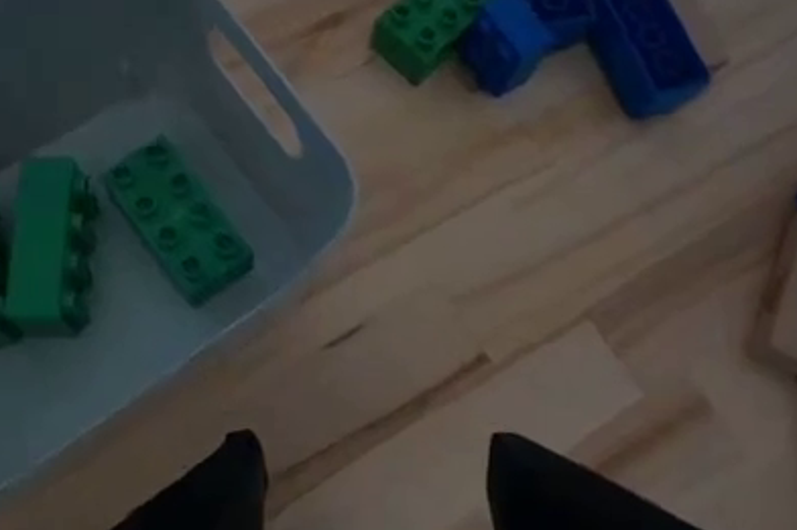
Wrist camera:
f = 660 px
Q1. Is the green studded brick near (200, 248) small enough across to fit a 6 cm opening?
A1. yes

Q2. Report the depth value at the grey bin near (64, 68). Measure in centimetres.
A2. 25.9

Q3. What's the end-to-end length of the green studded brick near (200, 248)? Measure in centimetres.
A3. 6.7

Q4. How far apart are the grey bin near (64, 68) and the green studded brick near (200, 248) in real space, point to point? Measure in centimetres.
A4. 8.9

Q5. Give me the range from the camera to the green studded brick near (200, 248). Measure in centimetres.
A5. 26.3

